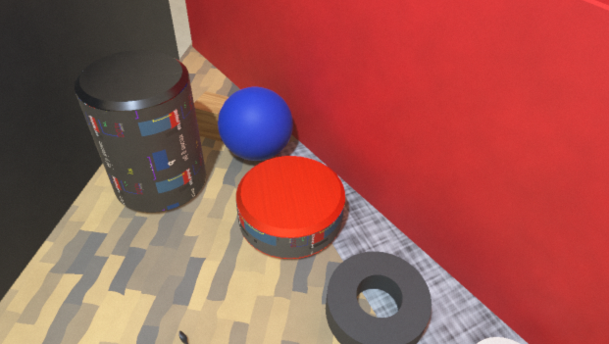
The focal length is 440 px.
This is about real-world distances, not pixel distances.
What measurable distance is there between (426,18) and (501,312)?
209 mm

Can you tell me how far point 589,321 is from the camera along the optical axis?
245mm

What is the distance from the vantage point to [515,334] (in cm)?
29.9

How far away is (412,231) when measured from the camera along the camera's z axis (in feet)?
1.14

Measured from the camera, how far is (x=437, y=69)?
0.841 feet

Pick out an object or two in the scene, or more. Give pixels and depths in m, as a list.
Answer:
- ball [255, 123]: 0.369 m
- can [290, 207]: 0.332 m

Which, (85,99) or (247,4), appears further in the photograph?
(247,4)

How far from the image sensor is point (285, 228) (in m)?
0.32

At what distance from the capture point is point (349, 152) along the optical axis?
0.37 meters

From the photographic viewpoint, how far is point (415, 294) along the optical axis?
0.30 metres

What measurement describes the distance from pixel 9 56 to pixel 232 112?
1.197 ft

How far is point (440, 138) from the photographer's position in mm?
279

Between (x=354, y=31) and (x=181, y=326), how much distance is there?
23.2 cm

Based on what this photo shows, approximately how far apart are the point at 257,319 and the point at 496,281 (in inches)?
6.53

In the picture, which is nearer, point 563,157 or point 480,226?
point 563,157

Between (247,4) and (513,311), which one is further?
(247,4)

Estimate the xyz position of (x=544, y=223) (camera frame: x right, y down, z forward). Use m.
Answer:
(0.138, 0.030, 0.241)

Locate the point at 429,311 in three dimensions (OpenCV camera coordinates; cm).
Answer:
(8.4, 9.3, 29.1)
